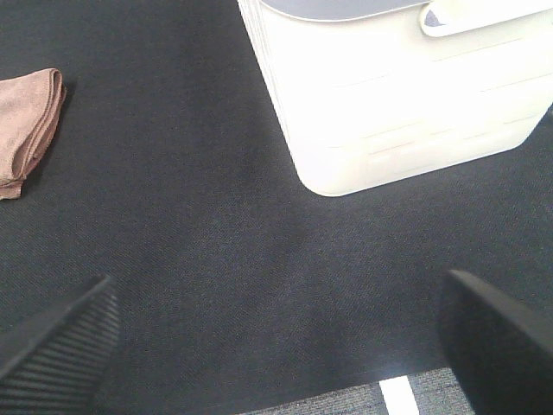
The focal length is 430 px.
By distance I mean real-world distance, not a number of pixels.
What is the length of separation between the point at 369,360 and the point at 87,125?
14.16 inches

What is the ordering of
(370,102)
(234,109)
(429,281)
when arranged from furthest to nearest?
(234,109) > (429,281) > (370,102)

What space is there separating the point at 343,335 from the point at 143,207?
20.9cm

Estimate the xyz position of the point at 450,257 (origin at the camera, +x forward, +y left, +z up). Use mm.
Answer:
(351, -140, -52)

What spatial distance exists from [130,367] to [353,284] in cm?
17.9

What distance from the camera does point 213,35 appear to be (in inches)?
21.06

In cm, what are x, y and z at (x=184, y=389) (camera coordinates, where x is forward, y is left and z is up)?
(30.8, 6.5, -13.9)

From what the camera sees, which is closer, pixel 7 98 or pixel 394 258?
pixel 394 258

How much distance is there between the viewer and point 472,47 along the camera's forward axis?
25.2 centimetres

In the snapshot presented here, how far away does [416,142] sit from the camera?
0.334 metres

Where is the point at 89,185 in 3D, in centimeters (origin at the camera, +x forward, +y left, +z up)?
(41.6, 17.9, 0.7)

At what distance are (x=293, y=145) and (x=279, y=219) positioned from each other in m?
0.069

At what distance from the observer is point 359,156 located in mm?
329

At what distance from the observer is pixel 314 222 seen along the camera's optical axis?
0.378m

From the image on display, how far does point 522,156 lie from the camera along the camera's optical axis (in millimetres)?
396

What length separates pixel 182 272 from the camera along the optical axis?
35.9 centimetres

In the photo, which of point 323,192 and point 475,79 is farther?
point 323,192

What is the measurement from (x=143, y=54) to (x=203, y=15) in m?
0.097

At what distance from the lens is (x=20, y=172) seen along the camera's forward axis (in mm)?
417

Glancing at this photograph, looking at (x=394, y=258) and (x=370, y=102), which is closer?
(x=370, y=102)

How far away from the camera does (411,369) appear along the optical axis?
30.7 centimetres

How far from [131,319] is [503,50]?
0.319 m

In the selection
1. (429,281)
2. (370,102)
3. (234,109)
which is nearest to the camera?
(370,102)
